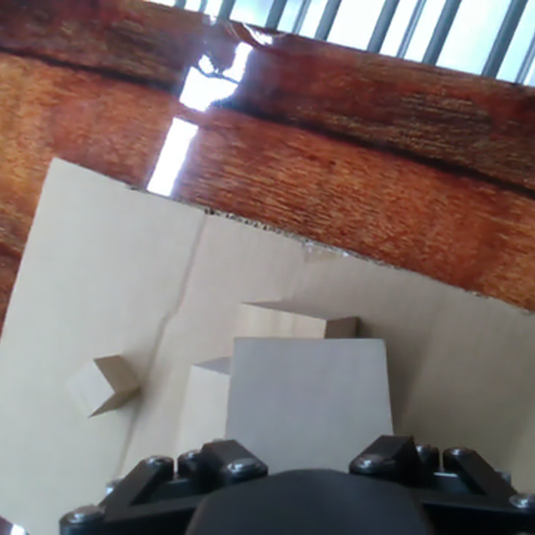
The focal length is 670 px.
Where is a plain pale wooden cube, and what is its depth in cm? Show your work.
Pixel: (101, 385)
Opposite edges: (89, 361), (115, 408)
Span in the image = sqrt((115 - 89)^2 + (408 - 361)^2) = 54 px
Real span: about 4.0 cm
Distance = focal length * real span / span in the image = 670 * 4.0 / 54 = 49.6 cm
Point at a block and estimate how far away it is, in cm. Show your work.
Pixel: (266, 320)
Opposite edges: (237, 319), (357, 322)
Span in the image = sqrt((357 - 237)^2 + (322 - 319)^2) = 120 px
Real span: about 7.9 cm
Distance = focal length * real span / span in the image = 670 * 7.9 / 120 = 44.1 cm
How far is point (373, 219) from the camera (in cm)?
45.3
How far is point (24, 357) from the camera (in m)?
0.542
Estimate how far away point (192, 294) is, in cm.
49.1
